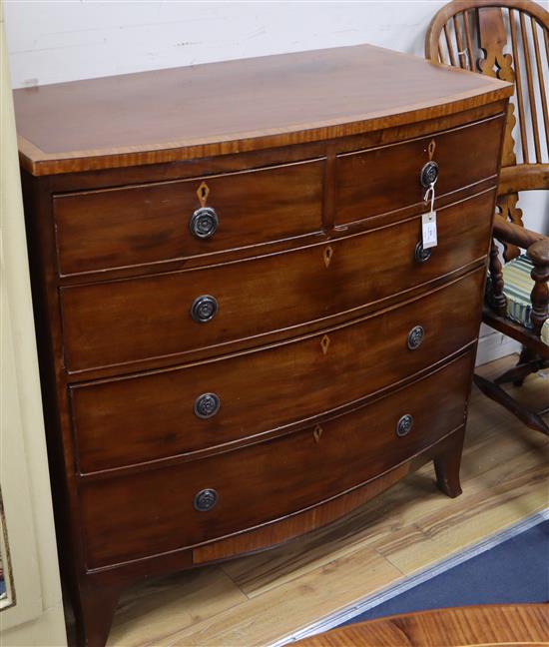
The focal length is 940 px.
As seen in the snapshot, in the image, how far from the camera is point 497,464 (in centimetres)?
279

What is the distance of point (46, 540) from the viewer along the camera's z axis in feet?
6.33

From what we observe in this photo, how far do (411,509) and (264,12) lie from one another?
137cm

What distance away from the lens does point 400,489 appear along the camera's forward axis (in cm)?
268

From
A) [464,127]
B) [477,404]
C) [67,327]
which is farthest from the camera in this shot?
[477,404]

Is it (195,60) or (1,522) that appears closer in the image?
(1,522)

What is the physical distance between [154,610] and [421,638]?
1.21 meters

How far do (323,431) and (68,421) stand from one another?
1.95ft

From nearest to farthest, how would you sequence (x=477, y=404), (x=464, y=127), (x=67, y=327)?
1. (x=67, y=327)
2. (x=464, y=127)
3. (x=477, y=404)

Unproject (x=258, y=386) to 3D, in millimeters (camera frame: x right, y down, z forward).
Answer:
(-34, 132, 1967)

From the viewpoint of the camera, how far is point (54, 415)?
1866mm

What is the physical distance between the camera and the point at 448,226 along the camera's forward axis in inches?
84.7

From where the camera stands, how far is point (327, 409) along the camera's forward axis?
6.89ft

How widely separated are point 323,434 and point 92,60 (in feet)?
3.28

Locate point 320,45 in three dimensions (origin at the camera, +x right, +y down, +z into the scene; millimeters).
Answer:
(123, -735, 2498)

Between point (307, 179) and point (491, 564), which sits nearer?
point (307, 179)

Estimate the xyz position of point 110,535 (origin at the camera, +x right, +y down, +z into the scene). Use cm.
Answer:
(-34, 44, 198)

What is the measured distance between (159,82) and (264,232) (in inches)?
21.1

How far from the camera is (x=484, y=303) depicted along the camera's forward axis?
8.51 ft

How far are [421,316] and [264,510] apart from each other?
578 mm

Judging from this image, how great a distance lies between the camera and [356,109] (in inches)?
75.0

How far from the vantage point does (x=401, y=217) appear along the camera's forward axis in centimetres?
202
